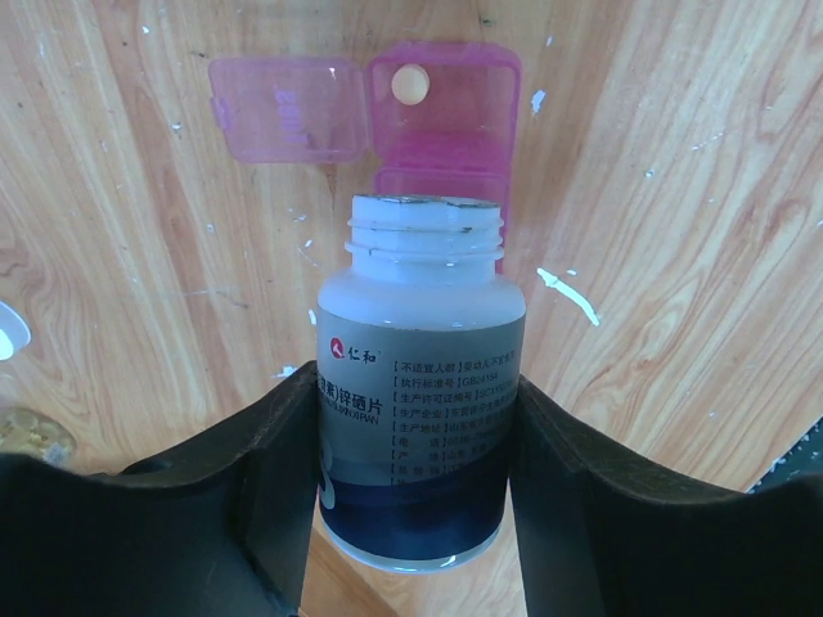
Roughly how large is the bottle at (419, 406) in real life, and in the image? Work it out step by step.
Actual size ≈ 8.4 cm
Opposite edges: (416, 571), (424, 197)
Apparent size = sqrt((424 - 416)^2 + (571 - 197)^2) = 374 px
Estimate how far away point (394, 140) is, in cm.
14.5
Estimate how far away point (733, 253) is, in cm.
16.1
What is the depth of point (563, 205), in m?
0.161
